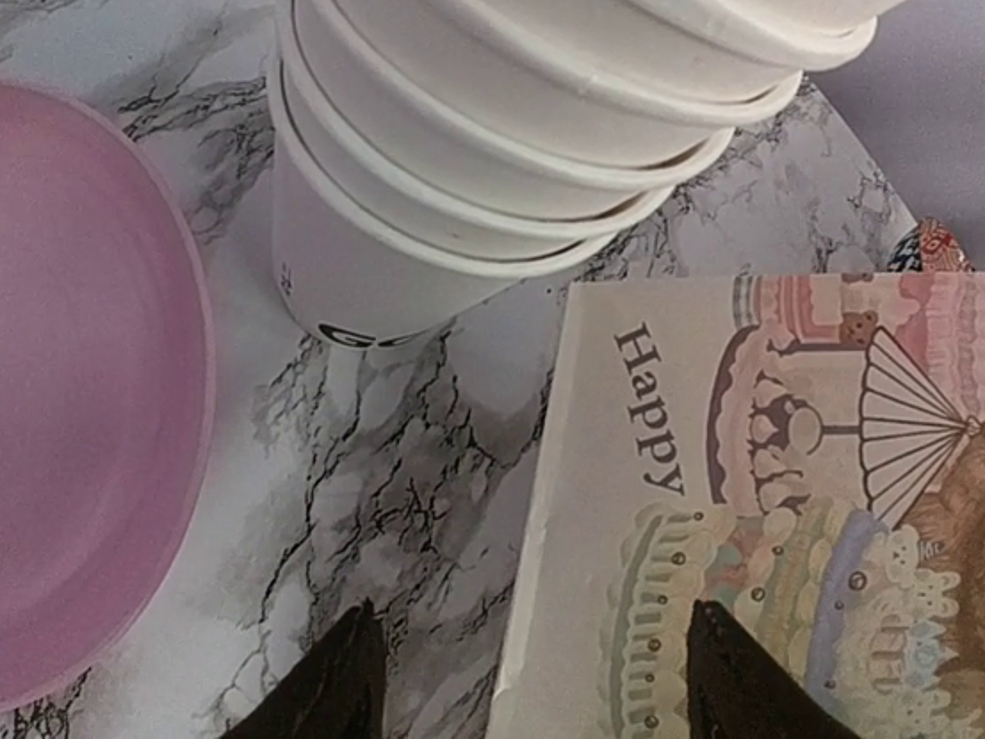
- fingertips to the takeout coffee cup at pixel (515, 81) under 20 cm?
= Yep.
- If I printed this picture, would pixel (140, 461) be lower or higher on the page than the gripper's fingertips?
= Higher.
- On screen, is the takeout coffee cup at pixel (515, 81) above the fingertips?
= Yep.
